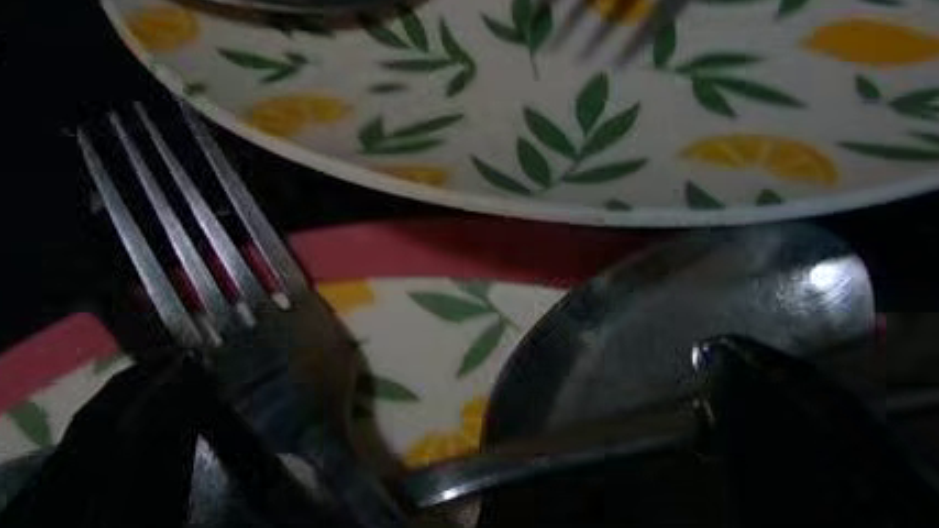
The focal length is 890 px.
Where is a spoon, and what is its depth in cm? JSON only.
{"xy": [680, 342], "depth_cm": 13.4}
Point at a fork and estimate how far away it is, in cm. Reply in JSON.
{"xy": [207, 276], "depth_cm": 15.3}
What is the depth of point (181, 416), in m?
0.104
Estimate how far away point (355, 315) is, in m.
0.146
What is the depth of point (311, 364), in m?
0.129
